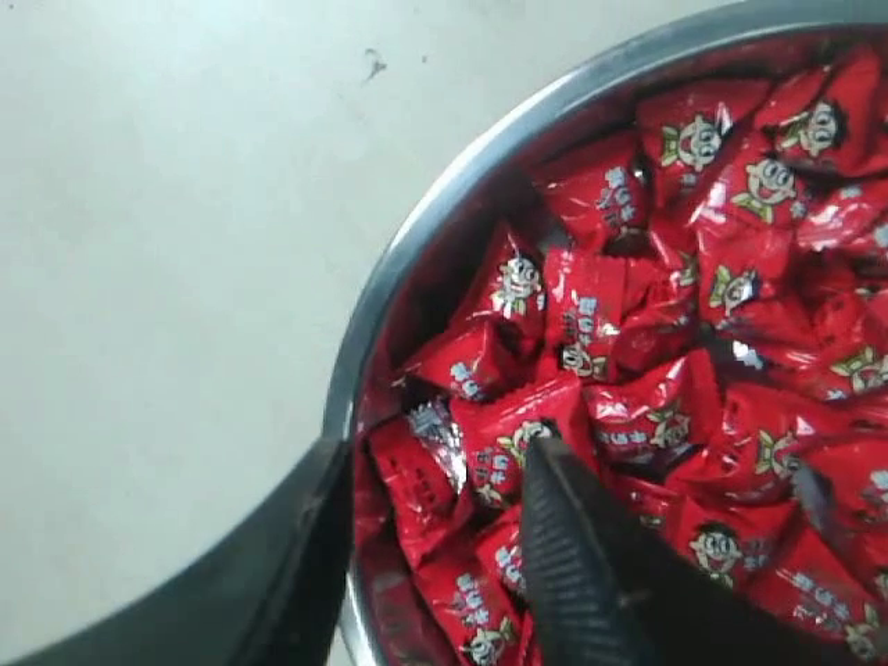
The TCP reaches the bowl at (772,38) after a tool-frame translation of 7.1 centimetres to the right, 7.3 centimetres up and 5.4 centimetres forward.
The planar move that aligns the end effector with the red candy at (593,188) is 3.9 centimetres to the right and 3.9 centimetres up.
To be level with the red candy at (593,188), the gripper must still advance 6.9 centimetres.
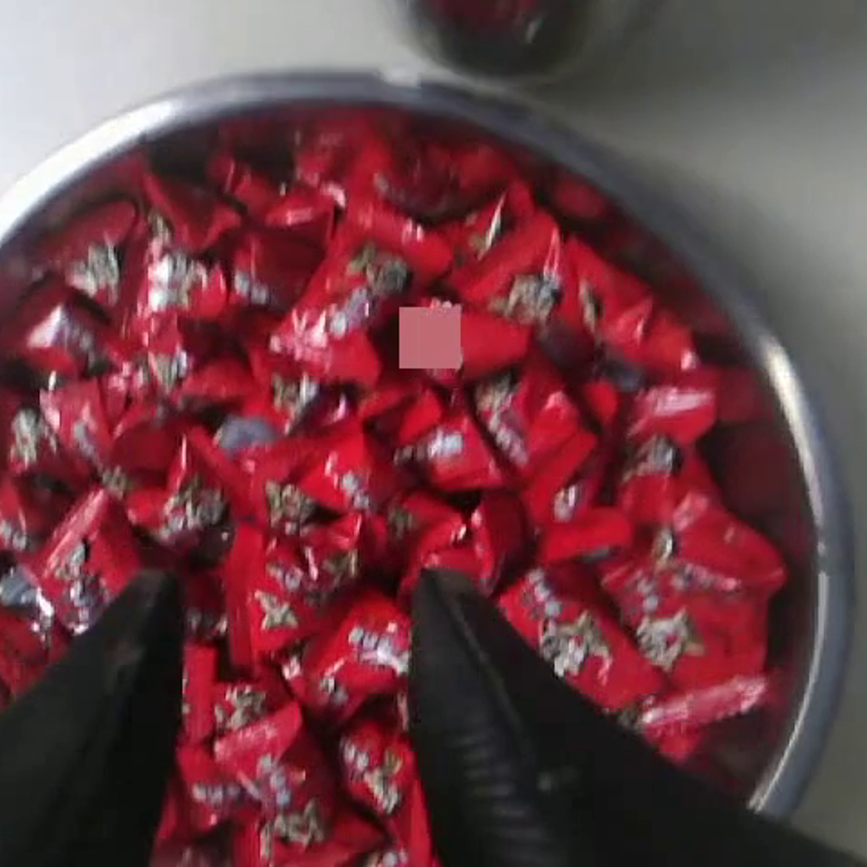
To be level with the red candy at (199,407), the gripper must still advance 11.7 centimetres.
